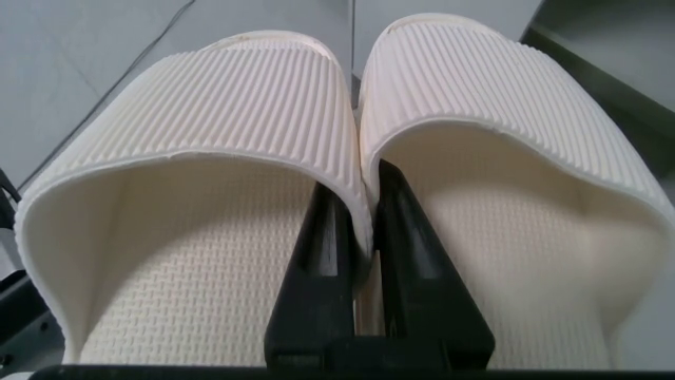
Estimate depth: the spot at <456, 36>. (Unit: centimetres) Leave out the unit.

15.2

What's the as-the-crow-flies distance from the spot at <228, 32> to the spot at <456, 36> (centimetres)? Leave out the unit.

90.7

So how far away from us is the spot at <228, 32> in this picture (centimetres)? Leave out the unit.

91.5

